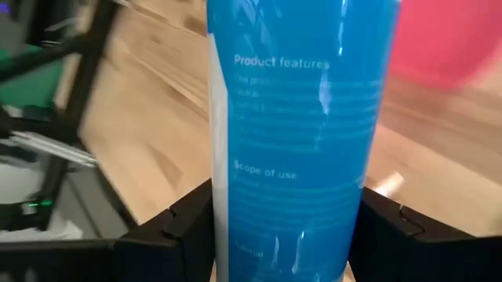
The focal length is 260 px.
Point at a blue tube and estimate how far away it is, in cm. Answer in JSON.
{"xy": [300, 51], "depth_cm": 5.2}
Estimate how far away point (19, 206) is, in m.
0.573
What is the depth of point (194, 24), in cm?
36.5
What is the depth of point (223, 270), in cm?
7.9
